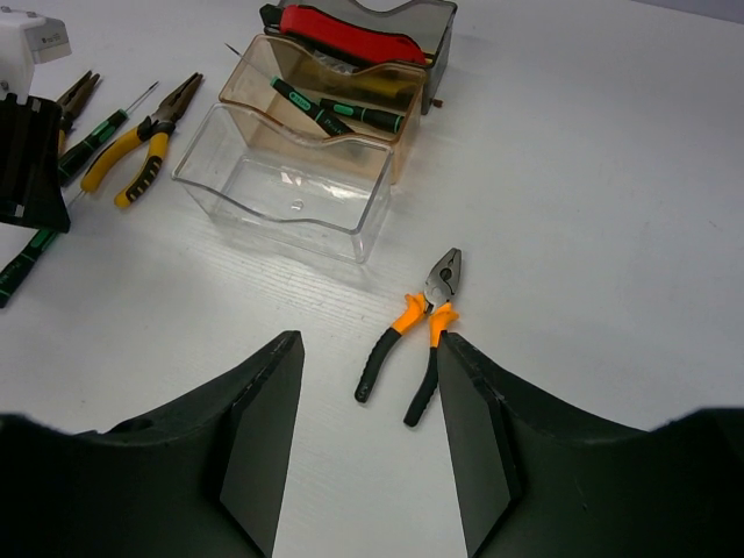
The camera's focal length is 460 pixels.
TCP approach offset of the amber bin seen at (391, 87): 0.320 metres
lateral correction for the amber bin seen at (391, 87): right 0.019 metres
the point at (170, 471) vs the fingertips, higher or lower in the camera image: lower
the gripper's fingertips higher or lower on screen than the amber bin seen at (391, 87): lower
